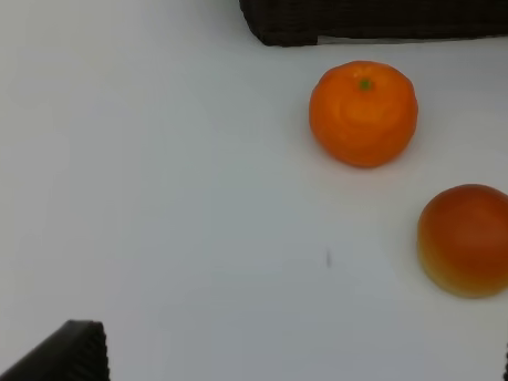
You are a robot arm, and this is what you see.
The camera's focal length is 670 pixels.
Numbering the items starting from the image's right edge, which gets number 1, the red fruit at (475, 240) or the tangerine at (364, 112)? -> the red fruit
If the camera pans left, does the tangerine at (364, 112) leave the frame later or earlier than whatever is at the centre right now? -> earlier
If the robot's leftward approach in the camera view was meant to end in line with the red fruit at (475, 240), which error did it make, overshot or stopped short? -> overshot
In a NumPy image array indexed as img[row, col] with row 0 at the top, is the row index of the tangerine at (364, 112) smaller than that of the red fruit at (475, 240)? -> yes
